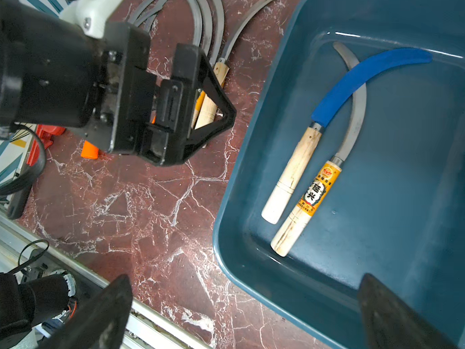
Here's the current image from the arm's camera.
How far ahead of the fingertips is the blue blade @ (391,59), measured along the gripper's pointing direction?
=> 25 centimeters or so.
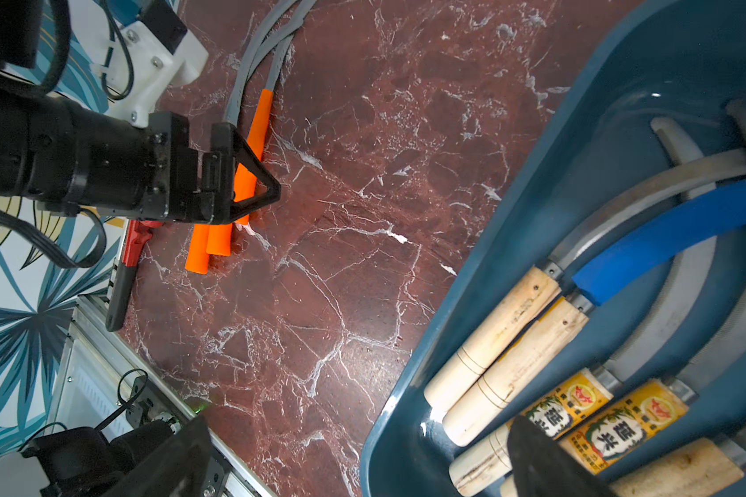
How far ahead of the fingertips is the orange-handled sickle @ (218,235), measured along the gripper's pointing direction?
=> 26 centimeters or so.
